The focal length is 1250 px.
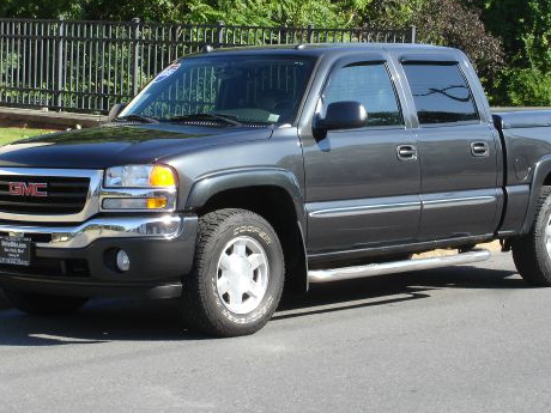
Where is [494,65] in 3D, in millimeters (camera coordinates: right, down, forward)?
(5747, -3715, 32712)

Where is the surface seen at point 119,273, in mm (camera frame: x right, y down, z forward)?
(-950, 407, 7629)

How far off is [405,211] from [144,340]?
6.95ft

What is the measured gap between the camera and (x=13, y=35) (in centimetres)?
2216

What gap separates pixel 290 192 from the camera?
8195 millimetres

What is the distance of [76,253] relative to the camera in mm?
7676

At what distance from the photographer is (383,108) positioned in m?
9.07

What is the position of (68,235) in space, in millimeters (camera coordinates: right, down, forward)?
(-1267, 176, 7694)

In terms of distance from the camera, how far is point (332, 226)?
846cm

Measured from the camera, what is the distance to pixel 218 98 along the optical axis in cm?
893

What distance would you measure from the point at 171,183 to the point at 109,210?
42cm

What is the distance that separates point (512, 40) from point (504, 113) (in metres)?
25.2

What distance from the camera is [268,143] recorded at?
817 cm

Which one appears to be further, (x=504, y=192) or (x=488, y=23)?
(x=488, y=23)

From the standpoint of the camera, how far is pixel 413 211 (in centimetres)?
897

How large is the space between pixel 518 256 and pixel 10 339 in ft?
14.2

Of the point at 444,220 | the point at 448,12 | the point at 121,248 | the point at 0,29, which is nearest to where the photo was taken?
the point at 121,248

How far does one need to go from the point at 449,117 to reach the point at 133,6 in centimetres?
1997

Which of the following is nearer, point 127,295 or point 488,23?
point 127,295

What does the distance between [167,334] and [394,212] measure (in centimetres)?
184

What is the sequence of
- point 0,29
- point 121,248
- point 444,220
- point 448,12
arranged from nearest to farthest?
1. point 121,248
2. point 444,220
3. point 0,29
4. point 448,12

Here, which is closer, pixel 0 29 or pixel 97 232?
pixel 97 232

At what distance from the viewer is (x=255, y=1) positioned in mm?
28820
